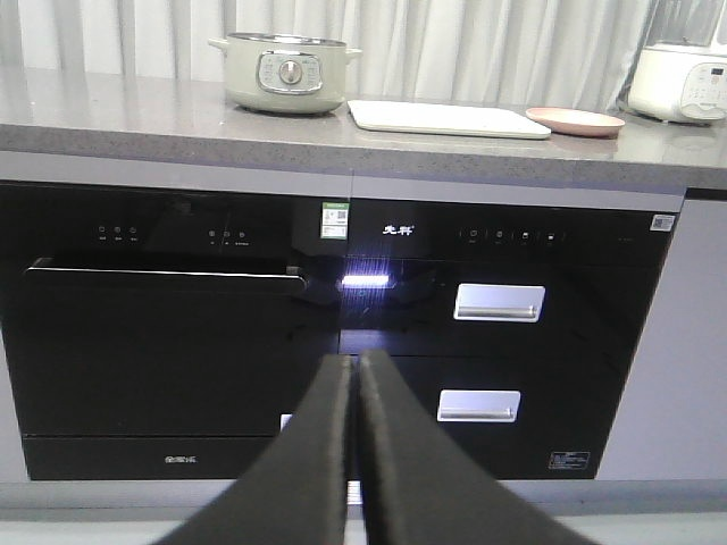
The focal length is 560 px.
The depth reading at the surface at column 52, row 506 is 116.0 cm.
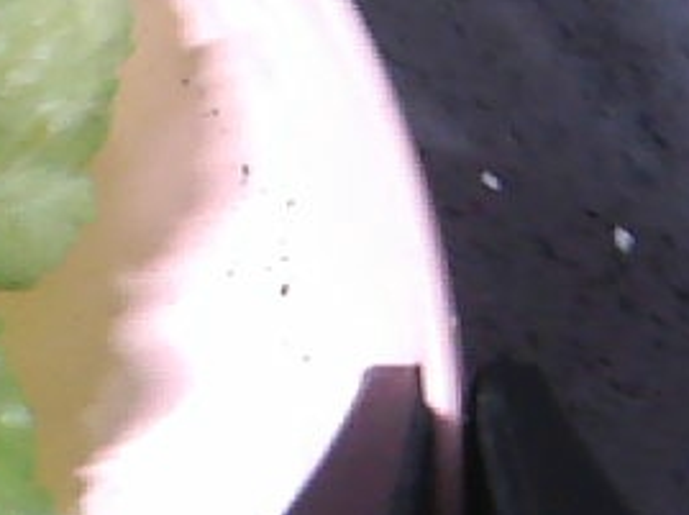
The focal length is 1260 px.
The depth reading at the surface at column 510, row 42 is 21.7 cm.
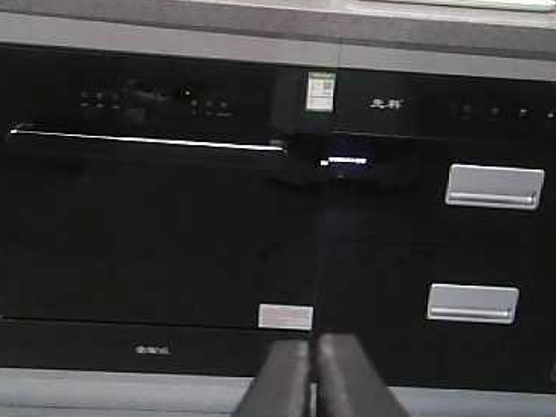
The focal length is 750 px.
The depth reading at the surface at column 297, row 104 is 124.1 cm.
